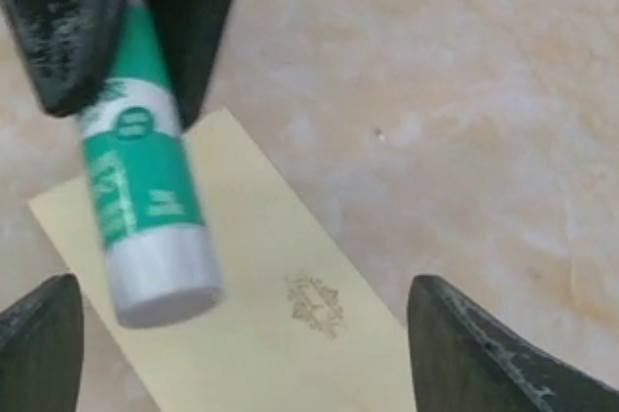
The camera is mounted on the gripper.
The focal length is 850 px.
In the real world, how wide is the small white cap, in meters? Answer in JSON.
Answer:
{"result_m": 0.019}
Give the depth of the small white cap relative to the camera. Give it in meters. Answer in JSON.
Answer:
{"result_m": 0.140}
